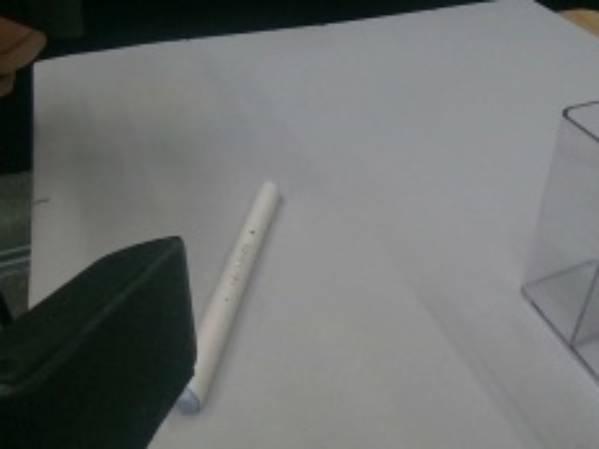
<question>Estimate the camera's range to the point at (398, 434). Answer in a sentence.</question>
<answer>The point at (398, 434) has a depth from the camera of 22.0 cm.</answer>
<question>Estimate the camera's range to the point at (551, 375). Answer in a sentence.</question>
<answer>The point at (551, 375) has a depth from the camera of 23.4 cm.</answer>
<question>Give an estimate of the distance between the point at (356, 167) and the point at (551, 375). Answer in a sentence.</question>
<answer>Going straight from the point at (356, 167) to the point at (551, 375) covers 18.4 cm.</answer>
<question>How far is the point at (452, 14) from me, looking through this camera? Answer in a sentence.</question>
<answer>Judging by eye, the point at (452, 14) is 58.8 cm from the camera.</answer>
<question>Assess if the point at (351, 81) is at a larger distance from the camera than the point at (455, 434). Return a boolean.</question>
<answer>True</answer>
<question>Distance from camera to the point at (356, 167): does it exceed 20 cm? Return a boolean.</question>
<answer>True</answer>
<question>What's the camera's distance to the point at (418, 437)? Answer in a sentence.</question>
<answer>The range from the camera to the point at (418, 437) is 21.8 cm.</answer>
